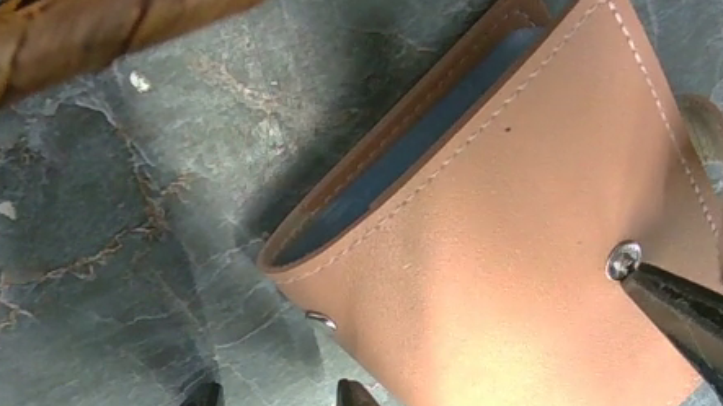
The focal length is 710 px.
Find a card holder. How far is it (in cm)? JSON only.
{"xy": [527, 167], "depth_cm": 12.6}
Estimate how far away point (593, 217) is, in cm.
13.5
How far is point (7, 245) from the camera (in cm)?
12.2
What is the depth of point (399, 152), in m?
0.131
